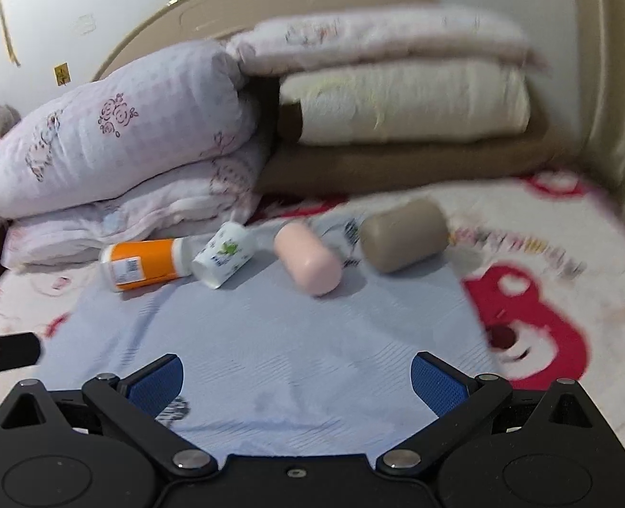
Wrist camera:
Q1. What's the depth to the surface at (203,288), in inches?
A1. 19.7 in.

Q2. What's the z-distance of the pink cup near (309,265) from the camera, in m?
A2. 0.429 m.

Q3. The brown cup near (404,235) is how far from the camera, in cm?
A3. 42.8 cm.

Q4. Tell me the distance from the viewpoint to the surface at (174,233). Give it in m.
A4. 0.628 m.

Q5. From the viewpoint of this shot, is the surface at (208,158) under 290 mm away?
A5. No.

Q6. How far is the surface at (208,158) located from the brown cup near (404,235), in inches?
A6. 15.4 in.

